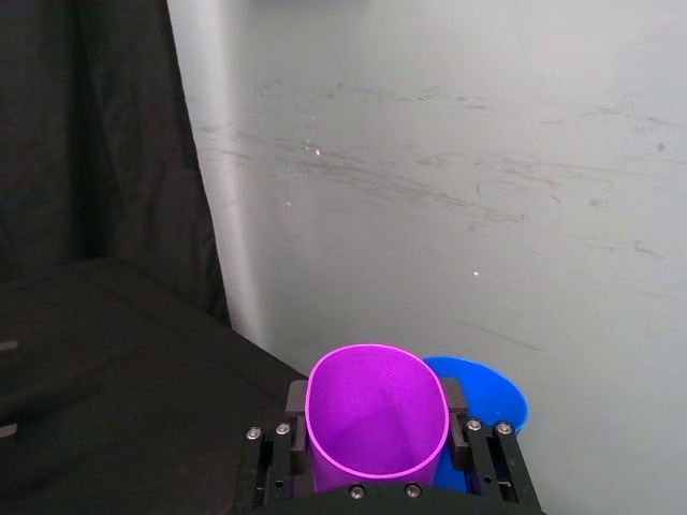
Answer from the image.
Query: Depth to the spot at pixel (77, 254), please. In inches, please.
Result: 30.6 in.
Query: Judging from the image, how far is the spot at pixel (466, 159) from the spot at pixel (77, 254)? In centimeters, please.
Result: 70.2 cm.
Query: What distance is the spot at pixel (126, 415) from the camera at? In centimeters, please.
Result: 43.5 cm.
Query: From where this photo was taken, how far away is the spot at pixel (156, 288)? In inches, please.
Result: 26.9 in.
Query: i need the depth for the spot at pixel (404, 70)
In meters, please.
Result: 0.605 m.
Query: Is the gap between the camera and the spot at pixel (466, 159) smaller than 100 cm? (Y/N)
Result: Y.
